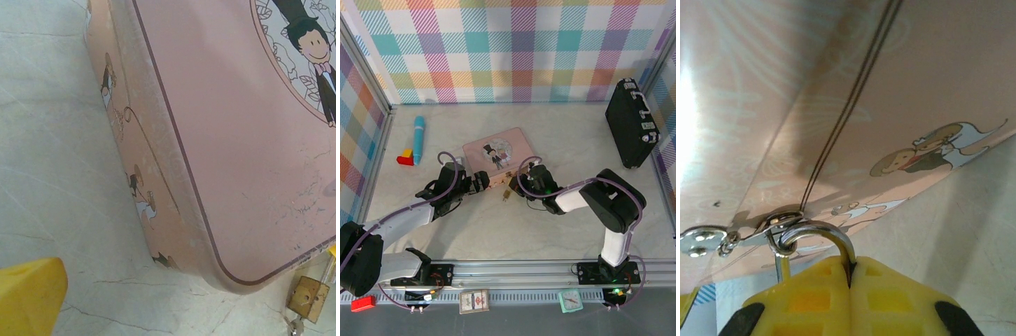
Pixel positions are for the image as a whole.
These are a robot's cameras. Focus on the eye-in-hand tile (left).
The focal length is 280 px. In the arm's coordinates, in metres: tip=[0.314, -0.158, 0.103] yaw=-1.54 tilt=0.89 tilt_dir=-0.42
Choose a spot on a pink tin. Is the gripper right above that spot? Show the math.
Pink tin: pixel (262, 140)
Where the gripper would land: (196, 272)
Offset right in the image ~ 0.028 m
Offset up in the image ~ 0.053 m
Image right, in the arm's axes = (cos(yaw), sin(yaw)) = (cos(-1.54), sin(-1.54)) = (0.031, -1.000)
Image up, in the arm's axes = (-sin(yaw), cos(yaw)) = (1.000, 0.031)
Move = offset right * image right + offset up * image up = 0.028 * (0.031, -1.000) + 0.053 * (1.000, 0.031) = (0.054, -0.026) m
New position = tip + move = (0.314, -0.158) + (0.054, -0.026) = (0.368, -0.184) m
Length of the move = sqrt(0.054**2 + (-0.026)**2) = 0.060 m
Lined up (within 0.02 m)? 0.060 >= 0.02, so no
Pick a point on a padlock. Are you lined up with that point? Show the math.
Padlock: pixel (309, 298)
Where the gripper would land: (196, 272)
Offset right in the image ~ 0.120 m
Offset up in the image ~ -0.023 m
Image right, in the arm's axes = (cos(yaw), sin(yaw)) = (cos(-1.54), sin(-1.54)) = (0.031, -1.000)
Image up, in the arm's axes = (-sin(yaw), cos(yaw)) = (1.000, 0.031)
Move = offset right * image right + offset up * image up = 0.120 * (0.031, -1.000) + (-0.023) * (1.000, 0.031) = (-0.019, -0.121) m
New position = tip + move = (0.314, -0.158) + (-0.019, -0.121) = (0.295, -0.279) m
Length of the move = sqrt((-0.019)**2 + (-0.121)**2) = 0.122 m
Lined up (within 0.02 m)? 0.122 >= 0.02, so no
